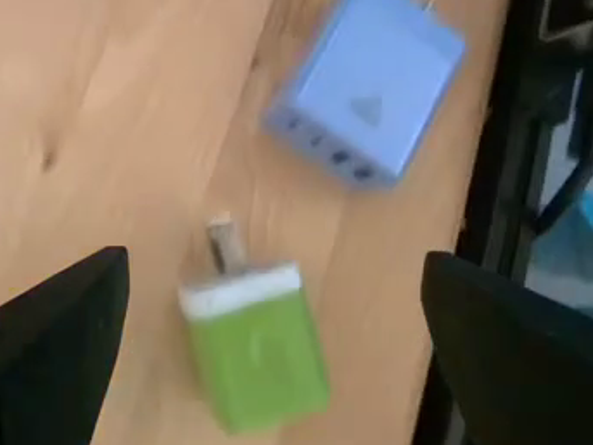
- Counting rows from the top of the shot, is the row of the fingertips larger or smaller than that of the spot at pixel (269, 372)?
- smaller
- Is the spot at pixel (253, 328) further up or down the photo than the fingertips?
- down
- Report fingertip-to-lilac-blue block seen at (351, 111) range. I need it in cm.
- approximately 7.7 cm
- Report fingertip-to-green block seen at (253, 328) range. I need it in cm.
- approximately 4.1 cm
